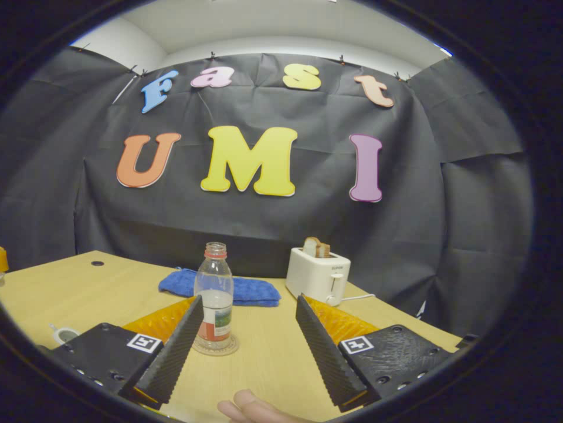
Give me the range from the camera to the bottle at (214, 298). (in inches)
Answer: 8.6 in
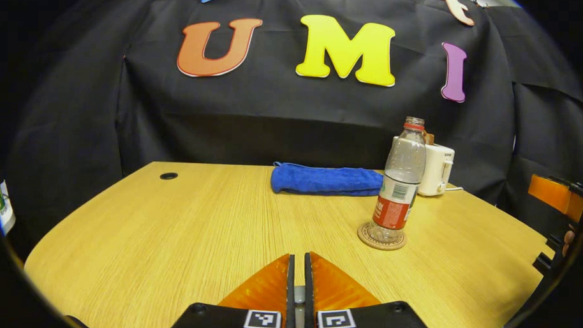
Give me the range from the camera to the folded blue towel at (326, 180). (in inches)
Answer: 19.7 in
